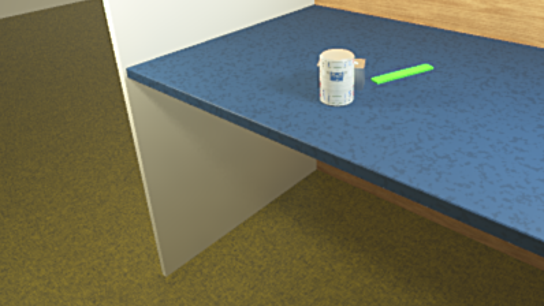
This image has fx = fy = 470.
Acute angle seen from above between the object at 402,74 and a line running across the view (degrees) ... 26
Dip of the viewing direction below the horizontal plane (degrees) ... 32
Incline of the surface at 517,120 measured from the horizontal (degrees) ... 0
